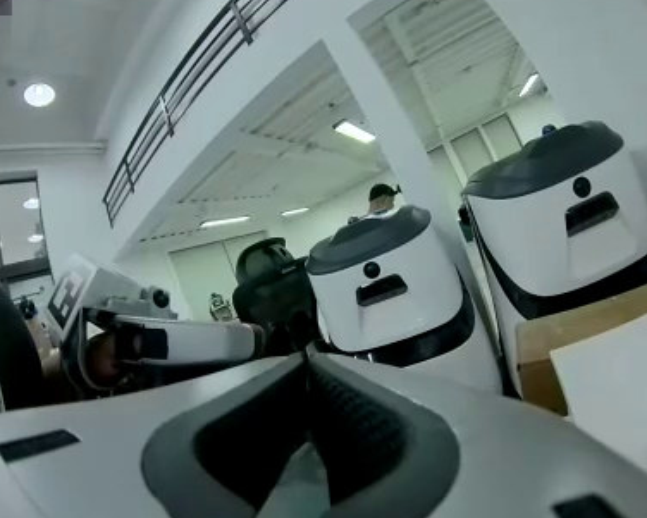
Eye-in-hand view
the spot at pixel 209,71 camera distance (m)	2.25
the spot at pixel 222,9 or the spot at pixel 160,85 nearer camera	spot at pixel 222,9
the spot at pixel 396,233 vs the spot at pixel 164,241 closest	spot at pixel 396,233
